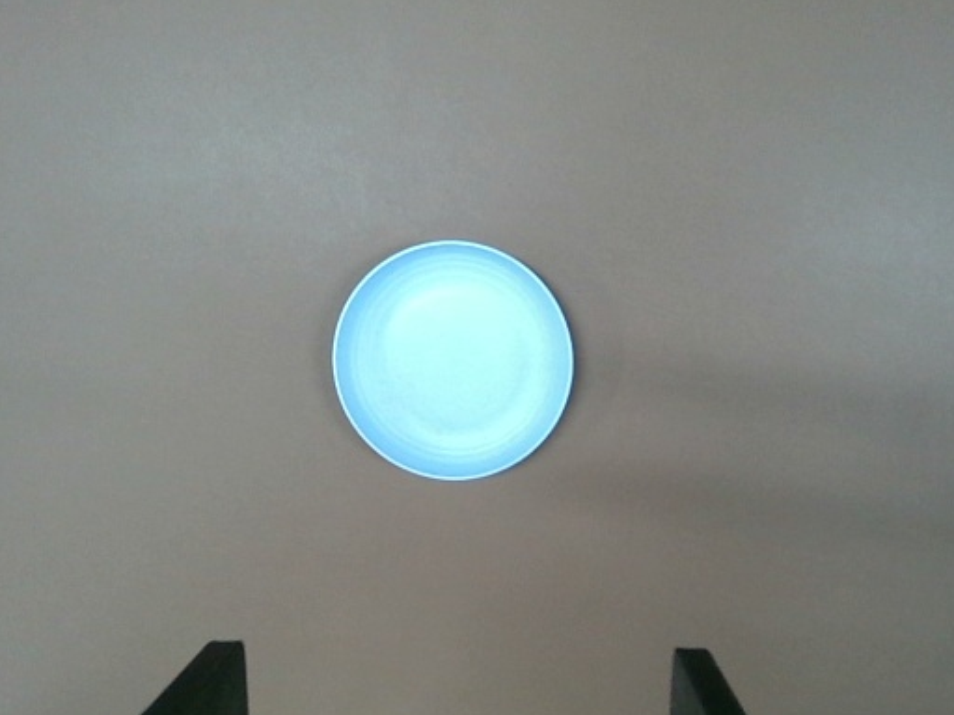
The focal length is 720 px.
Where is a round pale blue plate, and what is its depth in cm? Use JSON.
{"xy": [451, 336], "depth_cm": 61.4}
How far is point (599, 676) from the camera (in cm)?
68.1
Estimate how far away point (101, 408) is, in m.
0.641
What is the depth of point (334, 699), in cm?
69.5
